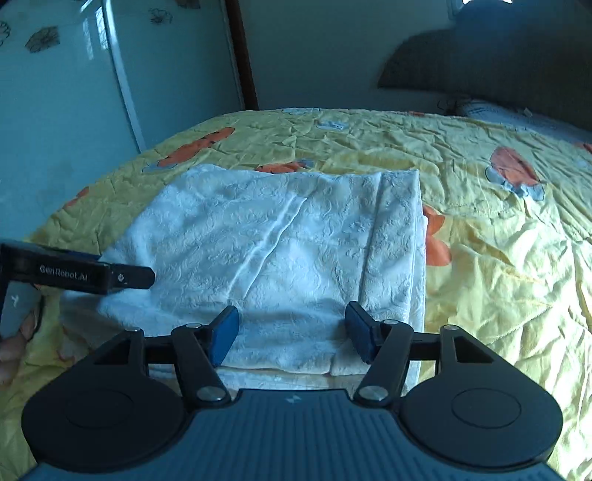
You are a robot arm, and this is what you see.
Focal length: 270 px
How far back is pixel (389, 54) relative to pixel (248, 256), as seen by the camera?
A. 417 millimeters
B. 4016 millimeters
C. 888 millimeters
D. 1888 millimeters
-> C
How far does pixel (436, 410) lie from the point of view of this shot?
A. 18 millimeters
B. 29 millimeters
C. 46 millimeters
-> C
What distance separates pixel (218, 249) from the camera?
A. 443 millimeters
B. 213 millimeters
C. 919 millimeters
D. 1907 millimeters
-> B
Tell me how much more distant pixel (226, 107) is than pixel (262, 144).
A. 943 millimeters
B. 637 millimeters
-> A
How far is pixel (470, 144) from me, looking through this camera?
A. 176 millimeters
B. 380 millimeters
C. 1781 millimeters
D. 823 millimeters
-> B
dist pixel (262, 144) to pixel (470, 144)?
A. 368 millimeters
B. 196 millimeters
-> A
